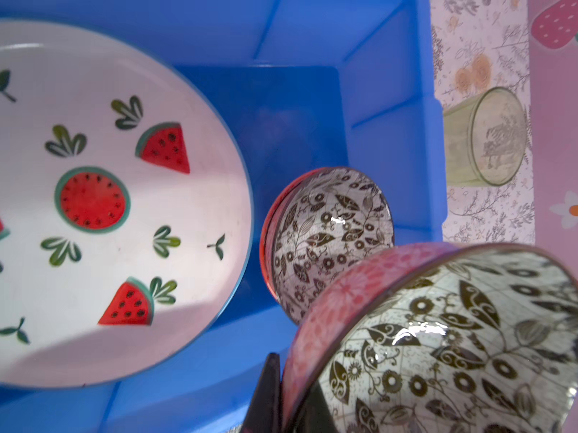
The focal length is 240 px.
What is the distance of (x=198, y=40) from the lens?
17.9 cm

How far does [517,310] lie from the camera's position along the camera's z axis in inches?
3.74

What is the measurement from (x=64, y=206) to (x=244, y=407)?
162mm

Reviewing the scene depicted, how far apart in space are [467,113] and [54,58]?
30.1cm

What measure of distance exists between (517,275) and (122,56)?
0.223 meters

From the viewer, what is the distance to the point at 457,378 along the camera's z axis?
116mm

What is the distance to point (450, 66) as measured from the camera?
326 mm

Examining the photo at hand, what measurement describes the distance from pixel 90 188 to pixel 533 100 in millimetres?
657

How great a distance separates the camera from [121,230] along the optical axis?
167mm

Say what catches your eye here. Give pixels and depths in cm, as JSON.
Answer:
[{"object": "watermelon plate", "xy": [83, 202], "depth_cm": 15.8}]

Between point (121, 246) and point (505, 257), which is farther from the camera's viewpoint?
point (121, 246)

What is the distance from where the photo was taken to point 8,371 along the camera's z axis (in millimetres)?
144

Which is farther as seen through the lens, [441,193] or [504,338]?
[441,193]

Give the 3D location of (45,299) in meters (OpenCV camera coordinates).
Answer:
(-0.157, 0.050, 0.154)

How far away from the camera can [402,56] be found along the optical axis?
7.47 inches

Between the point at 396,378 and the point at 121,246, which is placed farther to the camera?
the point at 121,246

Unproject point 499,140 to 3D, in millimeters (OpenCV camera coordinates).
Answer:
(194, -65, 227)

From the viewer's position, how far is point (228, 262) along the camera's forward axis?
0.621 ft
